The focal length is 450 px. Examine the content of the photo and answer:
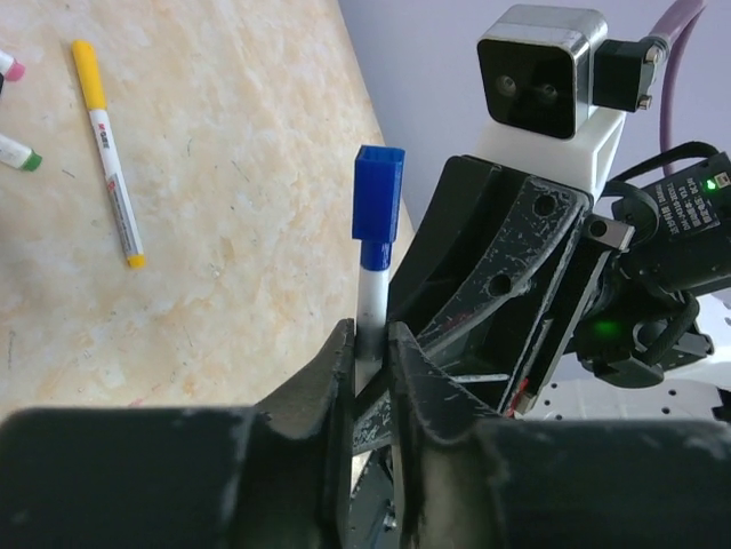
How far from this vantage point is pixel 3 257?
222 millimetres

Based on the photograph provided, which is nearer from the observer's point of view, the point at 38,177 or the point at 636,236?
the point at 636,236

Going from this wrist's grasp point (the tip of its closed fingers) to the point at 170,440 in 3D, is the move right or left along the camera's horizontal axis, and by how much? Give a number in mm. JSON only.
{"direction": "left", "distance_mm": 16}

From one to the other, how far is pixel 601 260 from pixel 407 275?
2.98 inches

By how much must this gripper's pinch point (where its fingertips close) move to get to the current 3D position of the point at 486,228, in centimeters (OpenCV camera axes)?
(4.7, -3.9, 3.6)

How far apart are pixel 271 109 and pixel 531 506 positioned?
47.5cm

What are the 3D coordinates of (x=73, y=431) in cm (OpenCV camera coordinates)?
(-2.3, 1.2, 3.4)

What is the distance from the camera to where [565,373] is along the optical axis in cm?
76.8

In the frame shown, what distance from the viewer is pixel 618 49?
15.3 cm

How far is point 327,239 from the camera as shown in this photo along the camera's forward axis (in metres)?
0.507

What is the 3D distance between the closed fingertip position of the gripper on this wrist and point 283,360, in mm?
269

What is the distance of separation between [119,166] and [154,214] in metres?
0.040

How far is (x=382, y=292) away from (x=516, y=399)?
9.6 cm

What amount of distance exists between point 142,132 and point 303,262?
0.193 m

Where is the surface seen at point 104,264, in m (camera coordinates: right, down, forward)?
(-0.162, -0.006, 0.268)

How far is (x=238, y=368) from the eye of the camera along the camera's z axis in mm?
349

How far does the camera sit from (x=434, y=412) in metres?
0.076

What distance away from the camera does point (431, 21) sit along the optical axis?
67.8cm

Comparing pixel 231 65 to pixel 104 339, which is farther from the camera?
pixel 231 65

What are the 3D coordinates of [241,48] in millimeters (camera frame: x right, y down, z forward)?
(-126, -219, 429)

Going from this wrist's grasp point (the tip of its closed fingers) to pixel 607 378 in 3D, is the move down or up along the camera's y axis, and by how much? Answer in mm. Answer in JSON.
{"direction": "down", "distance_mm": 44}

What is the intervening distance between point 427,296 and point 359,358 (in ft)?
0.145

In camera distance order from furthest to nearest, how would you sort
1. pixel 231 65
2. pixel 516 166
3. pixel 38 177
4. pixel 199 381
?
pixel 231 65, pixel 199 381, pixel 38 177, pixel 516 166

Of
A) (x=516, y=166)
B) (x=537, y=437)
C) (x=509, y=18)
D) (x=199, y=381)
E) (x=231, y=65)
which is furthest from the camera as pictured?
(x=231, y=65)

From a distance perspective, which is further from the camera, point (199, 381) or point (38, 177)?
point (199, 381)

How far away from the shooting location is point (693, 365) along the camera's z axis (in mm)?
296

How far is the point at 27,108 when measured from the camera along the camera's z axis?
0.802ft
